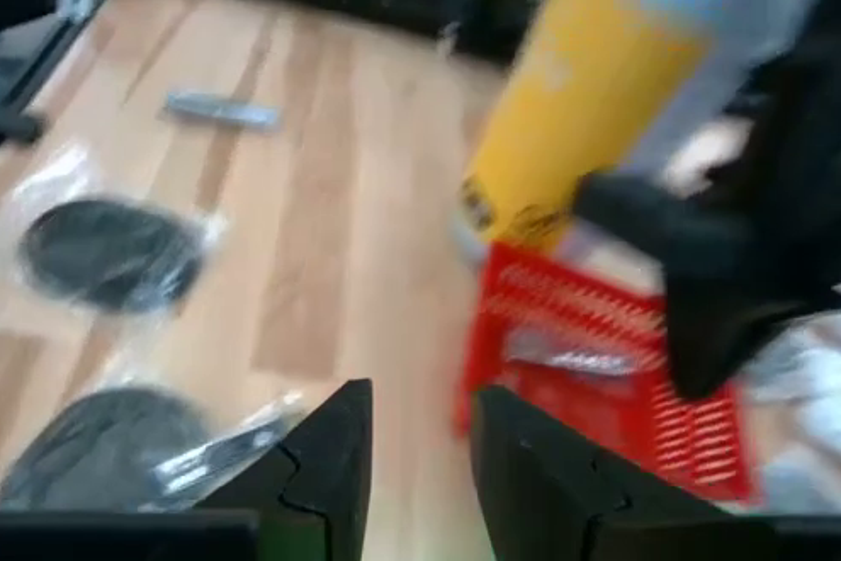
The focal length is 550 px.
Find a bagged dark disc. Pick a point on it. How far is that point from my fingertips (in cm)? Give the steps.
Where the fingertips would meet: at (422, 399), depth ≈ 10.9 cm
Bagged dark disc: at (109, 252), depth ≈ 31.8 cm
Ahead = object depth - fingertip depth = 31.8 - 10.9 = 20.9 cm
Right of the fingertips ≈ -16.0 cm
Down from the fingertips ≈ -4.9 cm
Straight-line distance = √(ahead² + right² + down²) = √(20.9² + (-16.0)² + (-4.9)²) = 26.8 cm
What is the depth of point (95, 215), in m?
0.331
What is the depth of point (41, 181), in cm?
34.2
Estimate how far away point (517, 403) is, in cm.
9.2
